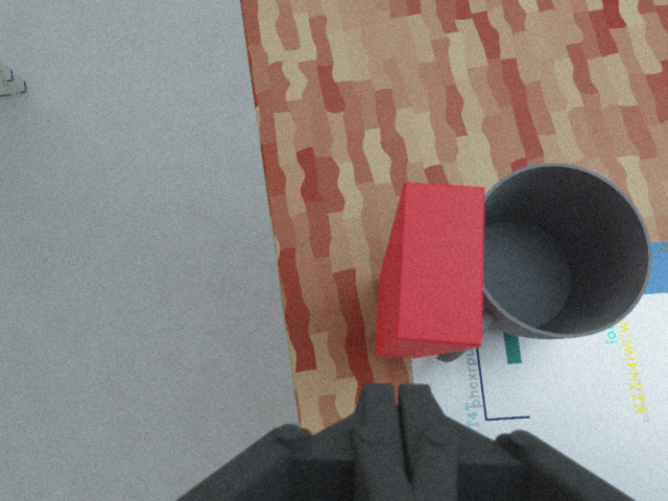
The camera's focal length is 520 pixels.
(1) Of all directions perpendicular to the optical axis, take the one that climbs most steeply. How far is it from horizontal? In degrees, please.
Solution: around 13 deg
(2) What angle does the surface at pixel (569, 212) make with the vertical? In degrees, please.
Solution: around 7 deg
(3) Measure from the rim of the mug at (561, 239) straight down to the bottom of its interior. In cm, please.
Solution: around 8 cm
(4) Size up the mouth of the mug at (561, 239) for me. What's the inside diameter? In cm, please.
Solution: around 9 cm
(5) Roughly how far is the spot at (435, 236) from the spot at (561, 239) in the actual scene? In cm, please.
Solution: around 22 cm
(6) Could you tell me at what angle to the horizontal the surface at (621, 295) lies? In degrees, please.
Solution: around 88 deg
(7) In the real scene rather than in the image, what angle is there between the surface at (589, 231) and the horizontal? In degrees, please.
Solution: around 84 deg
